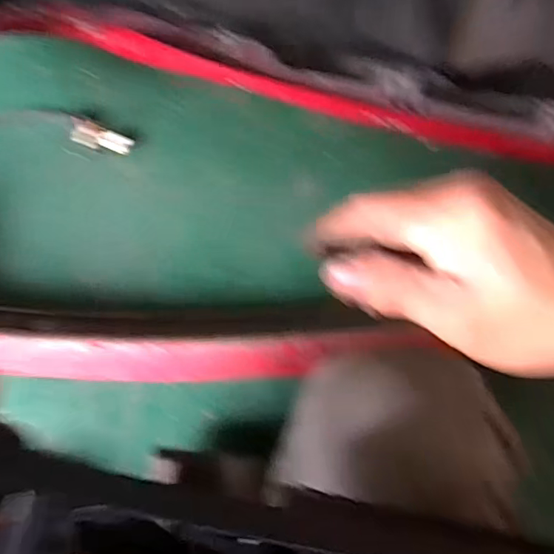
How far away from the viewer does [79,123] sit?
22.32 inches

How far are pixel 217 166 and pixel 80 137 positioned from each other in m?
0.16

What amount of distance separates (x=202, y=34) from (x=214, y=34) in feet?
0.04

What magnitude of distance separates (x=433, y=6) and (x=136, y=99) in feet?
1.13

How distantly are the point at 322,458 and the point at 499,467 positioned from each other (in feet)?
0.34

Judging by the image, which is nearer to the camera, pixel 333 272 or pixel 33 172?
pixel 333 272

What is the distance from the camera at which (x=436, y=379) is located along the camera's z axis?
0.30 m

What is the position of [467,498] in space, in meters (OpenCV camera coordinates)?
(0.105, 0.120, 0.292)

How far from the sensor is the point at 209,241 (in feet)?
2.06

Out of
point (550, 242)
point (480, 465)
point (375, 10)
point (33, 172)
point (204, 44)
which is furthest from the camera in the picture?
point (33, 172)

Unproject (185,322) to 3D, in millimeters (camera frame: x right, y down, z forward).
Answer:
(-115, 54, 632)

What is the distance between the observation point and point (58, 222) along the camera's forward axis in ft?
1.94

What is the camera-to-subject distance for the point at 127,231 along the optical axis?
613 mm

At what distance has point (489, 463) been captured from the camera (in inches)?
11.99

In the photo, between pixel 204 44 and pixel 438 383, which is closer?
pixel 438 383

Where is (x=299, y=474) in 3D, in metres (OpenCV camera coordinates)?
(0.013, 0.120, 0.321)

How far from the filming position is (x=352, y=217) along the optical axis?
230 millimetres

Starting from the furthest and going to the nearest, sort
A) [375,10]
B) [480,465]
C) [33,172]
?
[33,172]
[375,10]
[480,465]

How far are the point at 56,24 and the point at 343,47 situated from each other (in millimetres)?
283

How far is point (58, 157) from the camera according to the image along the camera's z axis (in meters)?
0.58

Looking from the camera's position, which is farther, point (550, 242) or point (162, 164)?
point (162, 164)

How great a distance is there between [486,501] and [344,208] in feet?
0.63

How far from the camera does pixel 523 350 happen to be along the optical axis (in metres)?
0.21
